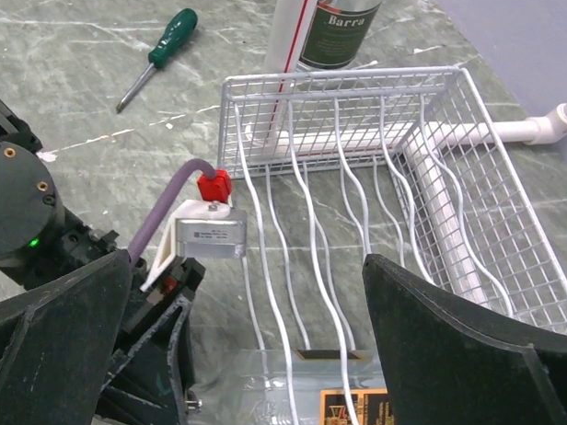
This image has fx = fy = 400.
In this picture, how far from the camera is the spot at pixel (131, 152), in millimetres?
The camera is 410 mm from the spot at pixel (131, 152).
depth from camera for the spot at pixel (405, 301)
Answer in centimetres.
10.6 cm.
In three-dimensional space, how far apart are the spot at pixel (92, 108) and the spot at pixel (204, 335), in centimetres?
My estimate is 27.1 cm.
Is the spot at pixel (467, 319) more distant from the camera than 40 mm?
Yep.
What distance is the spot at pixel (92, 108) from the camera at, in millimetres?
Maybe 422 mm.
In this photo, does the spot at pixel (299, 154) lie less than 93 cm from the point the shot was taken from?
Yep.
